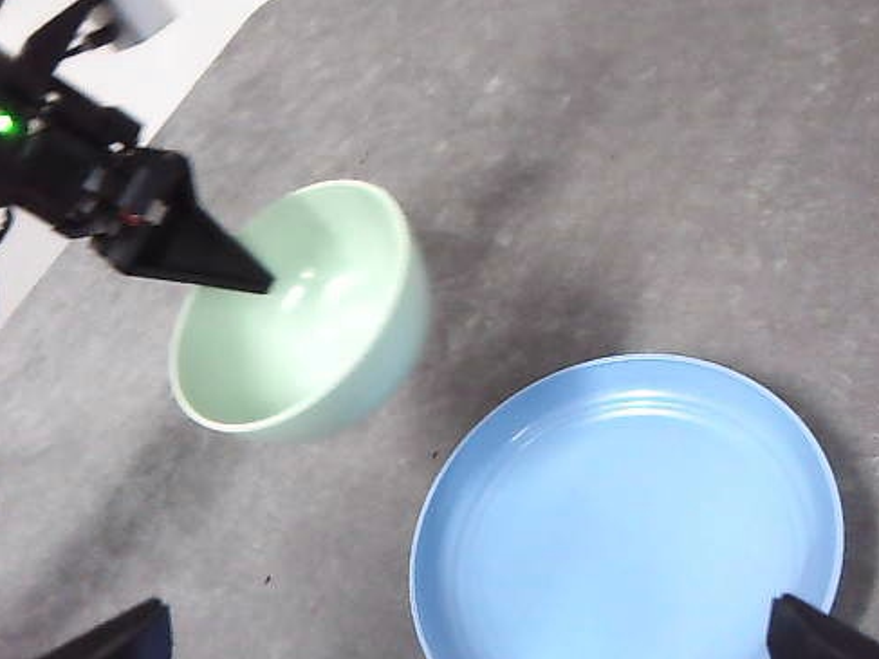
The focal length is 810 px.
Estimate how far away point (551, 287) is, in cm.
50.2
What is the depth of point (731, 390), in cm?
38.3
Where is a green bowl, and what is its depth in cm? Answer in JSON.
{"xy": [293, 361], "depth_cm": 43.0}
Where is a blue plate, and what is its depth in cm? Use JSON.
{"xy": [612, 533], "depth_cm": 38.8}
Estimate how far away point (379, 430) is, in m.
0.499
